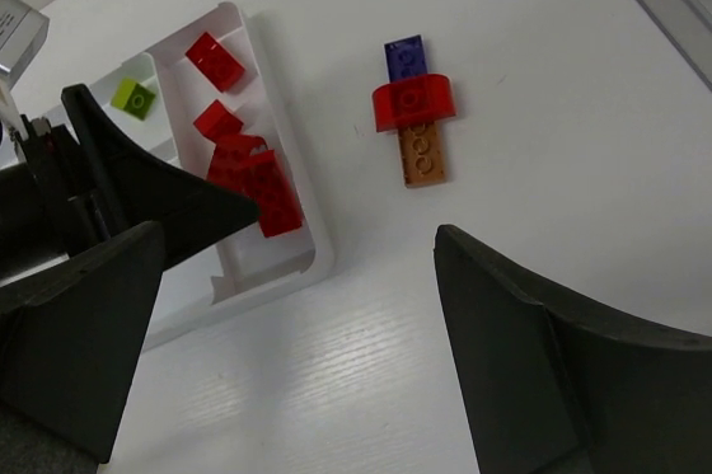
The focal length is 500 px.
**Question:** Compared with the dark blue brick near x=404, y=54, is the lime green brick near x=134, y=98 on the right or the left in the picture?
**Answer:** Left

**Question:** Is the width of the lime green brick near x=134, y=98 under 0.08 meters? (Y/N)
**Answer:** Y

